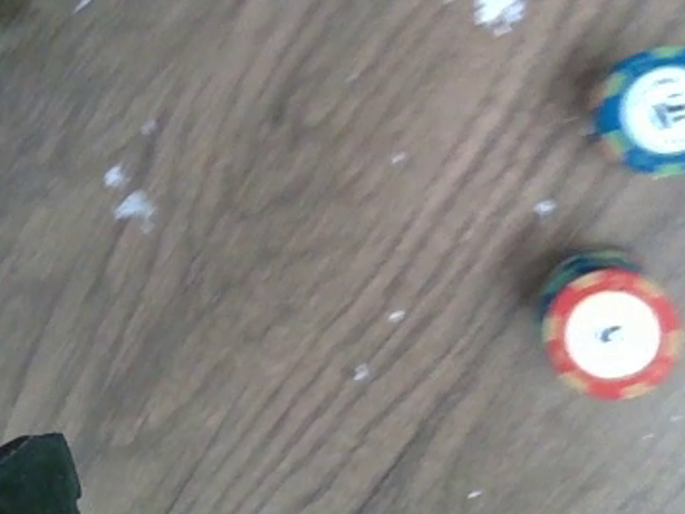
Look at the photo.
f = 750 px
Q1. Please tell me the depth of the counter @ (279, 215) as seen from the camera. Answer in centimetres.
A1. about 29.7 cm

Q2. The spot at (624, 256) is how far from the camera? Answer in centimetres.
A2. about 26.0 cm

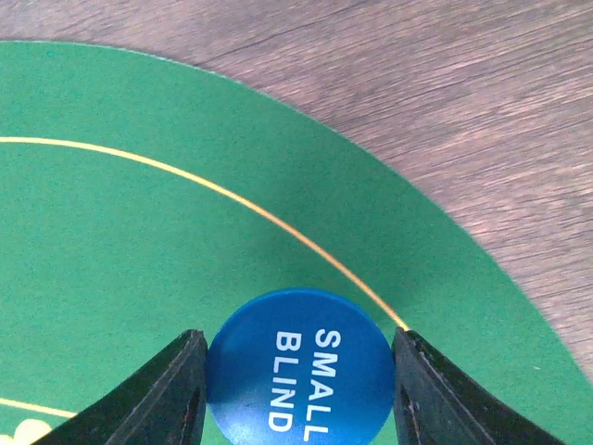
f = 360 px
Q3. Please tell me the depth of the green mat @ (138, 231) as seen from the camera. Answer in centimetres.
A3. about 13.0 cm

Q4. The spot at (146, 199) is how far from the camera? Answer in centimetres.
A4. about 13.0 cm

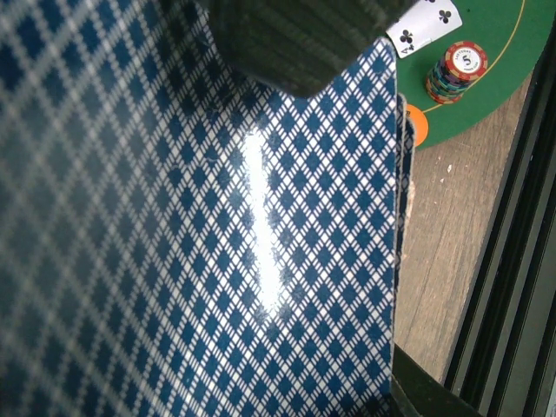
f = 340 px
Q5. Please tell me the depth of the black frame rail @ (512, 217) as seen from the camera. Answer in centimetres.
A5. about 34.1 cm

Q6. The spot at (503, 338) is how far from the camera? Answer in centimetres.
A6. about 31.8 cm

